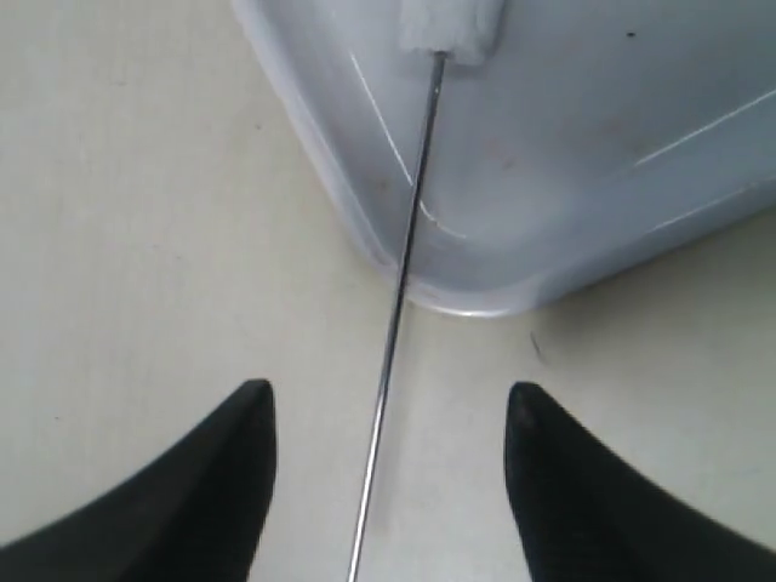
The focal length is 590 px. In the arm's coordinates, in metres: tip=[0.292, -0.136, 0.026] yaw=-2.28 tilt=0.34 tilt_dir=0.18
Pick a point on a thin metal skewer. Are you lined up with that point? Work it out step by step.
Thin metal skewer: at (432, 103)
Spot straight below the gripper: (429, 367)
Gap right in the image ≈ 0.000 m
Gap up in the image ≈ 0.066 m
Image right, in the arm's axes = (cos(yaw), sin(yaw)) = (cos(-2.28), sin(-2.28)) = (-0.651, -0.759)
Image up, in the arm's axes = (-sin(yaw), cos(yaw)) = (0.759, -0.651)
Move = gap right × image right + gap up × image up = 0.000 × (-0.651, -0.759) + 0.066 × (0.759, -0.651) = (0.050, -0.043) m
Goal = tip + move = (0.292, -0.136) + (0.050, -0.043) = (0.342, -0.179) m
Length of the move = √(0.050² + (-0.043)²) = 0.066 m
Lined up (within 0.02 m)? 0.066 ≥ 0.02, so no
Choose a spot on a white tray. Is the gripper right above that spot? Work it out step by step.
White tray: at (612, 136)
Spot straight below the gripper: (429, 367)
Gap right in the image ≈ 0.041 m
Gap up in the image ≈ 0.058 m
Image right, in the arm's axes = (cos(yaw), sin(yaw)) = (cos(-2.28), sin(-2.28)) = (-0.651, -0.759)
Image up, in the arm's axes = (-sin(yaw), cos(yaw)) = (0.759, -0.651)
Move = gap right × image right + gap up × image up = 0.041 × (-0.651, -0.759) + 0.058 × (0.759, -0.651) = (0.017, -0.069) m
Goal = tip + move = (0.292, -0.136) + (0.017, -0.069) = (0.309, -0.205) m
Length of the move = √(0.017² + (-0.069)²) = 0.071 m
Lined up (within 0.02 m)? 0.071 ≥ 0.02, so no
